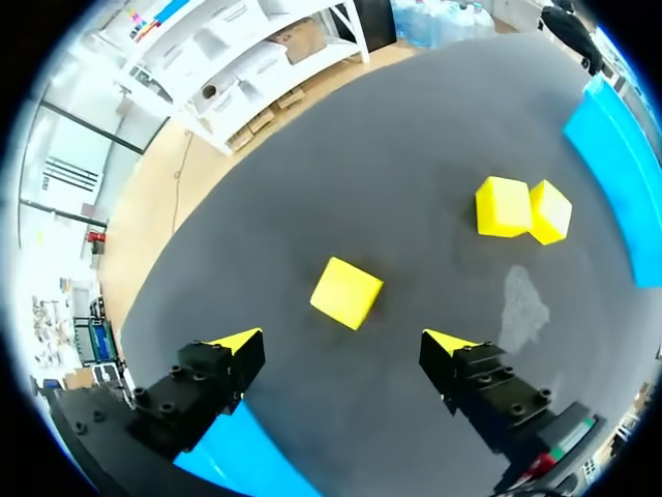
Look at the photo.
The depth gap between the lone yellow cube located at (347,293) and the farther spot at (316,75) is 38.2 in.
Depth-wise, of the spot at (338,291) and the spot at (305,185), the nearer is the spot at (338,291).
The estimated depth of the spot at (307,88) from the camera is 42.7 in.
